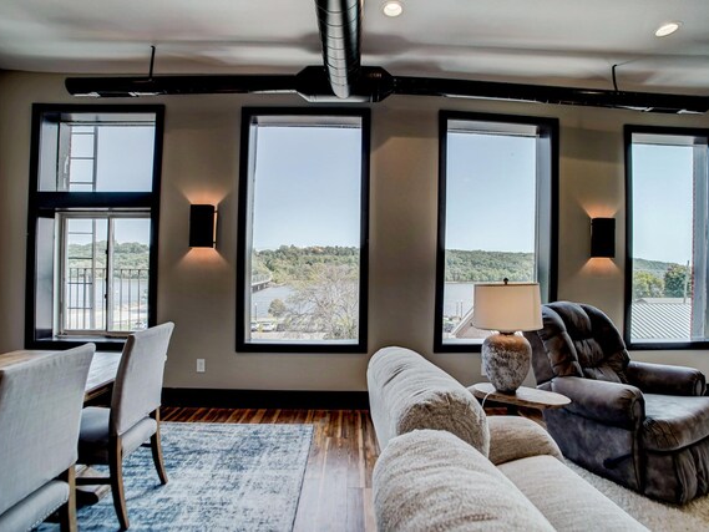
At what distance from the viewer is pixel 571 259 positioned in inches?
139

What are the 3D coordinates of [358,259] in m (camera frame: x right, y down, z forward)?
(0.04, -0.06, 3.55)

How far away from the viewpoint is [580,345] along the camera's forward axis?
2.63m

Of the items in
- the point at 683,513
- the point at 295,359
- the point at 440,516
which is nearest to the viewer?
the point at 440,516

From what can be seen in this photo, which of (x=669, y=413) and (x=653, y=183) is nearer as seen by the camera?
(x=669, y=413)

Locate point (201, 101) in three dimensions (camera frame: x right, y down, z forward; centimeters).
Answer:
(-145, -157, 353)

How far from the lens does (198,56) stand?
10.5 feet

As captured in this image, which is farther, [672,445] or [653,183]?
[653,183]

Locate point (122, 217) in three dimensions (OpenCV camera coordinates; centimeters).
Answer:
(-227, -48, 367)

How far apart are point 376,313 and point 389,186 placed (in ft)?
3.98

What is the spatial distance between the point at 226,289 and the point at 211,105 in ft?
5.78

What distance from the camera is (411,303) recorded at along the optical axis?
11.3 ft

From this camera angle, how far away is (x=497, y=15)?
254 cm

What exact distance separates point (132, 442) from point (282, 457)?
98cm

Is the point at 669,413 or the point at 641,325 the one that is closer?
the point at 669,413

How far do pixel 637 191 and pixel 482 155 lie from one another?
1688 millimetres

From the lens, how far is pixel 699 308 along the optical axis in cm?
374

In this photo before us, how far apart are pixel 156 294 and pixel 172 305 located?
184 millimetres

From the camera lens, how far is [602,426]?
7.00 ft

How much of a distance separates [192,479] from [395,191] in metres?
2.72

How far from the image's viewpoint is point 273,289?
143 inches

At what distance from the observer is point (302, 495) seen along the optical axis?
83.9 inches

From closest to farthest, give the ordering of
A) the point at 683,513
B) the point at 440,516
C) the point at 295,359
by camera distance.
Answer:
the point at 440,516 < the point at 683,513 < the point at 295,359
